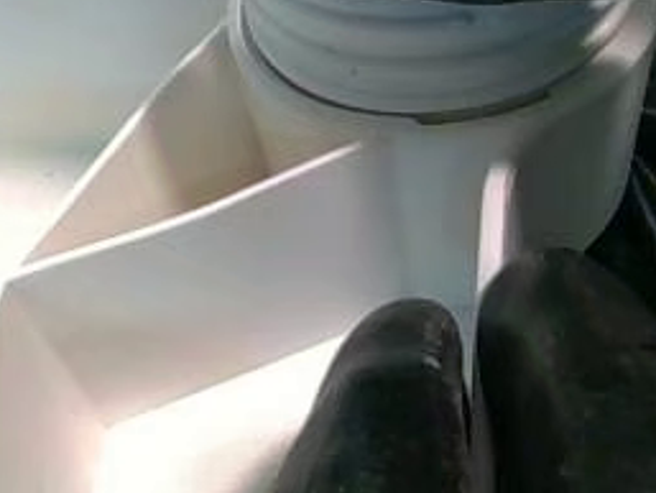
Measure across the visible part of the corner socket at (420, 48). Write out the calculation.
Actual size ~ 4.1 cm
Opposite edges: (246, 29), (581, 66)
Size in the image = sqrt((581 - 246)**2 + (66 - 29)**2) = 337 px
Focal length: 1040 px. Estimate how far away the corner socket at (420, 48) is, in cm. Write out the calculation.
Distance from the camera = focal length * actual size / size in the image = 1040 * 4.1 / 337 = 12.7 cm
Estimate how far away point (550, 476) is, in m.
0.06
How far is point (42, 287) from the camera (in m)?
0.12
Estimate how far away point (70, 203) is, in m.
0.13
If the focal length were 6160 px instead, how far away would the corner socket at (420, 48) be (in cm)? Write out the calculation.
Distance from the camera = focal length * actual size / size in the image = 6160 * 4.1 / 337 = 74.9 cm
